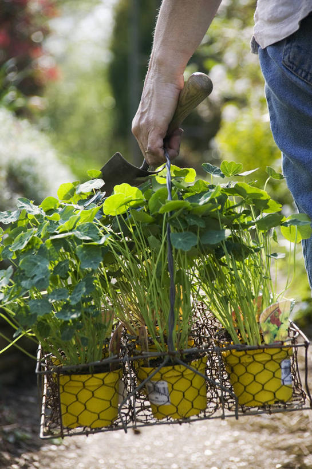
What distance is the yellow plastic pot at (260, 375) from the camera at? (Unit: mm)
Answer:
887 mm
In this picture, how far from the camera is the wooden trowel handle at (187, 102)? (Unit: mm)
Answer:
966 mm
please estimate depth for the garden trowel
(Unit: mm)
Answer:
981 mm
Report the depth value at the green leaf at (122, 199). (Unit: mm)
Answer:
888 mm
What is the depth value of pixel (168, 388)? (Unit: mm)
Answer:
888 mm
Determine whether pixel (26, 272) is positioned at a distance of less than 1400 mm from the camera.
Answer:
yes
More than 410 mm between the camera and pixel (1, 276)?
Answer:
yes
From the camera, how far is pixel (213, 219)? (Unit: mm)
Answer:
898 mm
